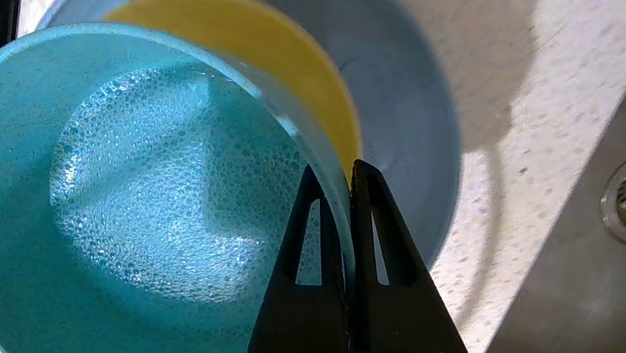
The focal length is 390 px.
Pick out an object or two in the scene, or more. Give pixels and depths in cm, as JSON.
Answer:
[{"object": "teal bowl", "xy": [116, 205], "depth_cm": 18.7}]

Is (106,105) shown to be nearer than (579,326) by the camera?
Yes

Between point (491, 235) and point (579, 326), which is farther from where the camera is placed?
point (579, 326)

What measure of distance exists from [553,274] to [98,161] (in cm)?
49.9

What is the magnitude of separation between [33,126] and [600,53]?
0.857 ft

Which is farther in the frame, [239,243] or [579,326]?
[579,326]

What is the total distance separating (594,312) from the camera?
0.479m

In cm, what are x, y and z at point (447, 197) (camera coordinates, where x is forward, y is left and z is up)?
(18.6, -6.4, -1.0)

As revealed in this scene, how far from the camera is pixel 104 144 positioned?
0.589ft

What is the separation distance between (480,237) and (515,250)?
2.1 cm

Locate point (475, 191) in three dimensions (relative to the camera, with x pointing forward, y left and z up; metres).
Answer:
(0.199, -0.082, -0.008)

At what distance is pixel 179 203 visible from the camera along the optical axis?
18.7 cm

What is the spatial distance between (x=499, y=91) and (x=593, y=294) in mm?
425

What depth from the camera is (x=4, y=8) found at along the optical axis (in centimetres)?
17.2

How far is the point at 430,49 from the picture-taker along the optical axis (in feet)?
0.597

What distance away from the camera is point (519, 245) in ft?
0.676

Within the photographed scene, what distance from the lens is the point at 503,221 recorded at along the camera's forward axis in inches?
7.98

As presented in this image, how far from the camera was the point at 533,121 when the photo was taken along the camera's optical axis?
194mm
